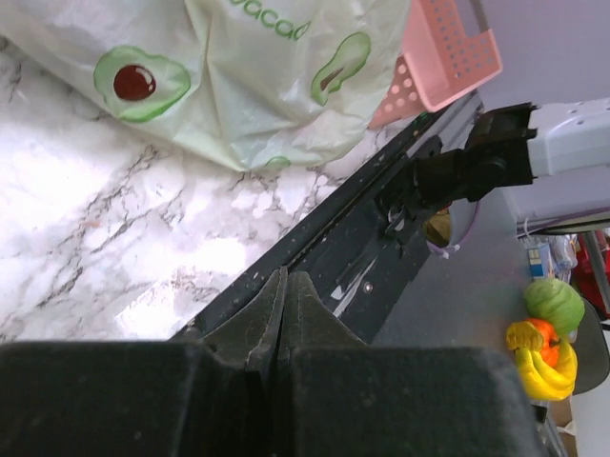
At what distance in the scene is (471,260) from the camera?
0.579 metres

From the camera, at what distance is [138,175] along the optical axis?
255 mm

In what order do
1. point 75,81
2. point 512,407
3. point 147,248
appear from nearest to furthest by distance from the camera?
point 512,407 → point 75,81 → point 147,248

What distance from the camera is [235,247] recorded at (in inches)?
11.82

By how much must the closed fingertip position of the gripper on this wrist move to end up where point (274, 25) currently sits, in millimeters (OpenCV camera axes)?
(-11, -127, 44)

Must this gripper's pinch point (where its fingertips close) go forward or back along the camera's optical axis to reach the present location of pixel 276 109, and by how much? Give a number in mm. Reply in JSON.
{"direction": "forward", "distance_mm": 91}

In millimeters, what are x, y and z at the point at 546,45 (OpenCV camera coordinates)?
(380, -299, 587)

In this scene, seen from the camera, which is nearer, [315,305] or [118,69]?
[315,305]

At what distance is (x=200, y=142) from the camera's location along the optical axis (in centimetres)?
25.0

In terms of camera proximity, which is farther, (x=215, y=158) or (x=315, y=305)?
(x=215, y=158)

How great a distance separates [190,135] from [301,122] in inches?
3.08

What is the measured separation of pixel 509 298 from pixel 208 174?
1.940 feet

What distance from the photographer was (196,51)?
209 mm

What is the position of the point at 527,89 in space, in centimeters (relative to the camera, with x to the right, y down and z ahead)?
(37.9, -24.8, 63.5)

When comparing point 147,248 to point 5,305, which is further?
point 147,248

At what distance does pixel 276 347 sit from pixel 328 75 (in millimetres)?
201

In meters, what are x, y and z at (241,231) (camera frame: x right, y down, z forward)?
(-0.054, -0.001, 0.306)

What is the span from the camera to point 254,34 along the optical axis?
0.194 meters

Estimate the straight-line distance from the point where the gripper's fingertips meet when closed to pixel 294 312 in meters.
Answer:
0.050

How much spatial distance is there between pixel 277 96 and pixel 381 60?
3.18 inches

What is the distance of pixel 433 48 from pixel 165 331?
0.585m

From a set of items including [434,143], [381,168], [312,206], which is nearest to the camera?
[312,206]

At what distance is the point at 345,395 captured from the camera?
1.20 inches

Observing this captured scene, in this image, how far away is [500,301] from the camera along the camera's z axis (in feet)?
2.066

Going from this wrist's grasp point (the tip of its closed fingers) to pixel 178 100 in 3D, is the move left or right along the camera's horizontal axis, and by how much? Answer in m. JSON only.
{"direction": "left", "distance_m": 0.072}

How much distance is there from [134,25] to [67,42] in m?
0.036

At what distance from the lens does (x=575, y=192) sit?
0.664m
